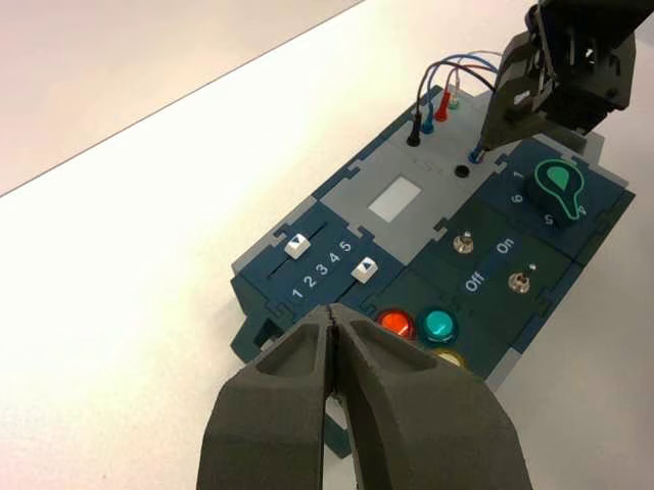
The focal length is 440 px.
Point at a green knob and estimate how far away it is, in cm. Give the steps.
Position in the image: (555, 183)
Edge pixels: (542, 209), (579, 170)
Size in pixels = √((579 - 542)² + (209 - 170)²) = 54 px
Actual size ≈ 4.9 cm
Depth = focal length · actual size / size in pixels = 440 · 4.9 / 54 = 39.9 cm
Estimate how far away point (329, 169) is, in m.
0.52
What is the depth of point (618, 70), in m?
0.26
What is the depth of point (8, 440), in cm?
37.5
